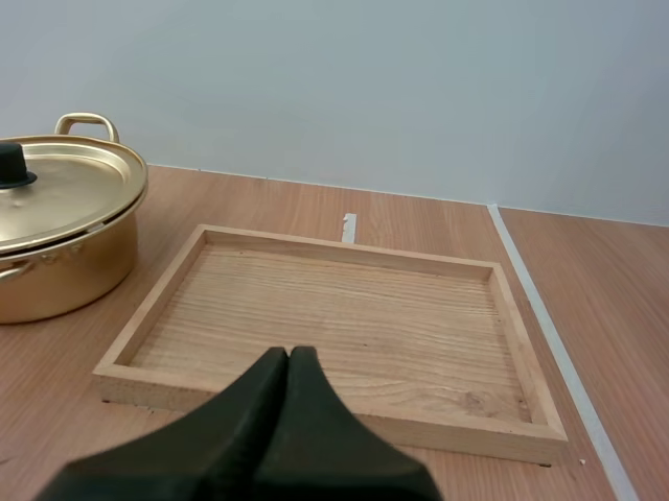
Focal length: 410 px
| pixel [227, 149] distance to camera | 47 centimeters. |
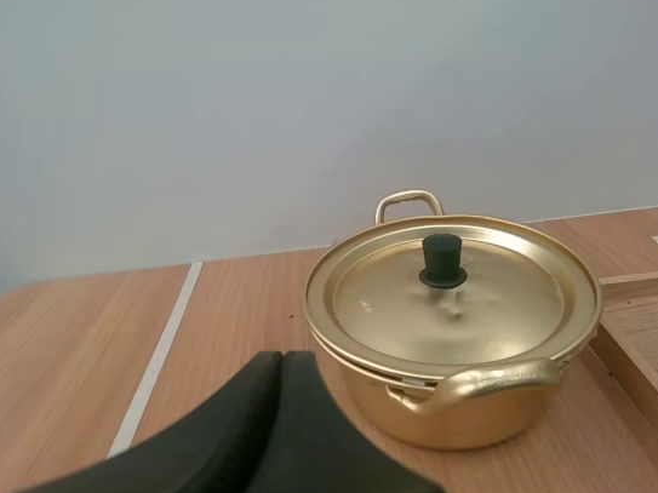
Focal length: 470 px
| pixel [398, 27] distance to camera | 39 centimeters. |
